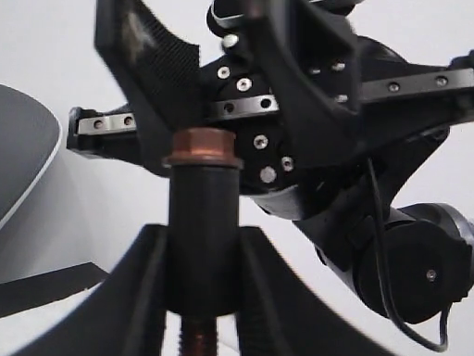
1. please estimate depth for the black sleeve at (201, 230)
approx. 0.104 meters
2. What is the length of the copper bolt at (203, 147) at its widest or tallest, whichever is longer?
approx. 0.015 meters
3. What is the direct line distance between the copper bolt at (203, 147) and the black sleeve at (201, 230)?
approx. 0.019 meters
